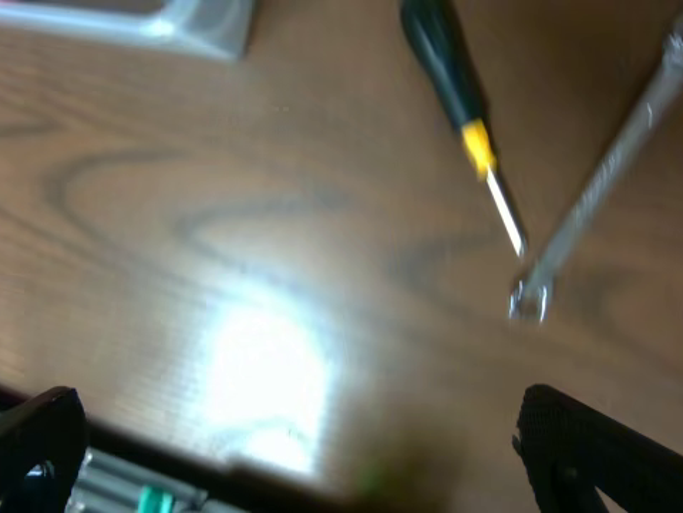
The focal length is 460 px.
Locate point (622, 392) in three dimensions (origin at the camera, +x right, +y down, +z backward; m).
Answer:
(0.154, 0.075, -0.271)

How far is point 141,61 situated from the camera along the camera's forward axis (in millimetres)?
268

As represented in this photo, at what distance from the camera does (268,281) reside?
282 millimetres

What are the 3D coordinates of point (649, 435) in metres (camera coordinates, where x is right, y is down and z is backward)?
(0.169, 0.099, -0.273)

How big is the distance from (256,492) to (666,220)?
290mm

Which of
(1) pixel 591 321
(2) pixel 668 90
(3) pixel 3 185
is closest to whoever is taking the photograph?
(2) pixel 668 90

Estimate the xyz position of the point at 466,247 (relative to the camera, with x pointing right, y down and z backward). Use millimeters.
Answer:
(69, -5, -267)

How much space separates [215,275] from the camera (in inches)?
11.21

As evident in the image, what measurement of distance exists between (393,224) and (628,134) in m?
0.124

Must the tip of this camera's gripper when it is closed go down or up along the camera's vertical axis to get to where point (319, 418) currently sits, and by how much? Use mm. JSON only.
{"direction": "down", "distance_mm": 68}

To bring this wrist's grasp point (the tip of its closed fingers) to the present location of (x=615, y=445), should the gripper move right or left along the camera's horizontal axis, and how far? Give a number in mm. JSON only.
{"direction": "right", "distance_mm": 51}

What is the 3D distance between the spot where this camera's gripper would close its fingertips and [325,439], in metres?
0.217

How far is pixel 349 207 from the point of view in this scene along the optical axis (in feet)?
0.885

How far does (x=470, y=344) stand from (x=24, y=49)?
1.088ft

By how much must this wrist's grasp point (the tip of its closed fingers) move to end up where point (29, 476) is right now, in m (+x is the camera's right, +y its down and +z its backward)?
(-0.044, 0.004, 0.019)

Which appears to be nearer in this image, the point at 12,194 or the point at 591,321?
the point at 591,321

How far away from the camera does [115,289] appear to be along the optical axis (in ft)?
0.964

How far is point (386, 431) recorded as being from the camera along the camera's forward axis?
0.289 meters

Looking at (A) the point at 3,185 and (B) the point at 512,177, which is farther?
(A) the point at 3,185

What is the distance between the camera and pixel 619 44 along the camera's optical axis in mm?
243

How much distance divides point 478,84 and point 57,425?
0.245m

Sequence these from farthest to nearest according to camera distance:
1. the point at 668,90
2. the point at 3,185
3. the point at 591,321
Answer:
the point at 3,185
the point at 591,321
the point at 668,90

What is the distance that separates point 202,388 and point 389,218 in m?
0.164

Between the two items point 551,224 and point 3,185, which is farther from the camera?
point 3,185

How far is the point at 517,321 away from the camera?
270 mm

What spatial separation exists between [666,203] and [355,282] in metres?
0.165

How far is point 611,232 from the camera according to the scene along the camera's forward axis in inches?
10.14
